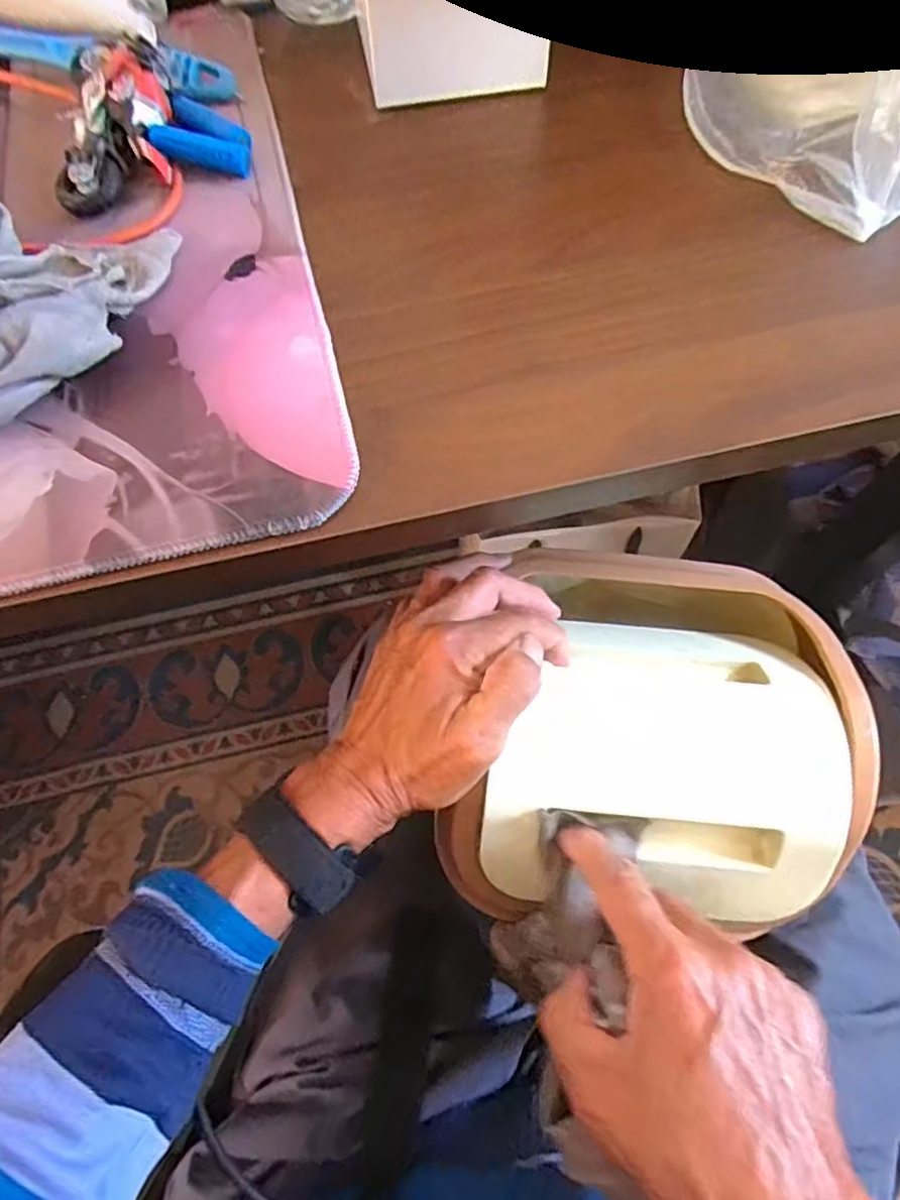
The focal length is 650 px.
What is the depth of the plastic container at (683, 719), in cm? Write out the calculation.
Endpoints: (436, 817), (872, 817)
True span ≈ 25.7 cm
Span in pixels = 872 - 436 = 436 px
Depth = focal length · true span / span in pixels = 650 · 25.7 / 436 = 38.3 cm
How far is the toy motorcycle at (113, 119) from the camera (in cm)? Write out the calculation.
Endpoints: (106, 44), (104, 211)
True span ≈ 8.8 cm
Span in pixels = √((106 - 104)² + (211 - 44)²) = 167 px
Depth = focal length · true span / span in pixels = 650 · 8.8 / 167 = 34.3 cm
